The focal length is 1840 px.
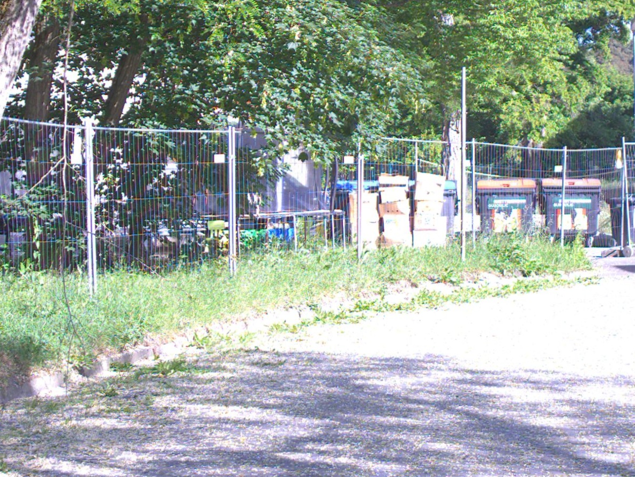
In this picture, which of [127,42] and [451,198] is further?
[451,198]

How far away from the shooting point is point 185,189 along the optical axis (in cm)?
2291

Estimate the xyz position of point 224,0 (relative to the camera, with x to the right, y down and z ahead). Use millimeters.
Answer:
(-1069, -2721, 21091)

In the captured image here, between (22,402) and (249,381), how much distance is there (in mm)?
1669

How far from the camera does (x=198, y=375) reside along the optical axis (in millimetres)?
13724

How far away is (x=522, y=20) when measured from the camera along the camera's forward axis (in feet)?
127

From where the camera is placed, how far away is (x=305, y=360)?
576 inches

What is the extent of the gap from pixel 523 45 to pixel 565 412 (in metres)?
29.4

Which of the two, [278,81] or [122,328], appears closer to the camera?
[122,328]

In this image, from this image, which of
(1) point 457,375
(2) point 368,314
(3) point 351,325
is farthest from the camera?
(2) point 368,314

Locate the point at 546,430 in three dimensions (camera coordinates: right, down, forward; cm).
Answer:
(134, 112, 1078)

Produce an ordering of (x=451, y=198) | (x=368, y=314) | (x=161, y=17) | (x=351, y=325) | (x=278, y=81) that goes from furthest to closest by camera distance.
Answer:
(x=451, y=198) > (x=161, y=17) > (x=278, y=81) > (x=368, y=314) > (x=351, y=325)

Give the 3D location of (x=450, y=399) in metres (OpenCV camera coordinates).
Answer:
(0.89, 1.07, 12.27)

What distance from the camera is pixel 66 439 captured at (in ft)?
34.2

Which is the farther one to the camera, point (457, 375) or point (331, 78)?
point (331, 78)

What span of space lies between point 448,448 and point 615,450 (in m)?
0.90

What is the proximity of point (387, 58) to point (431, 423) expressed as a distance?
10794 mm

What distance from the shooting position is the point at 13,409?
12.2m

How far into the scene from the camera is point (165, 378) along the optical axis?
1381 cm

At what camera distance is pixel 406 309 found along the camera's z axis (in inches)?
789

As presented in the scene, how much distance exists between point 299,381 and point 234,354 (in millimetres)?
2096

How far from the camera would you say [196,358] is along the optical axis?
15.1m

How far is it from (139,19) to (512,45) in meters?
21.2
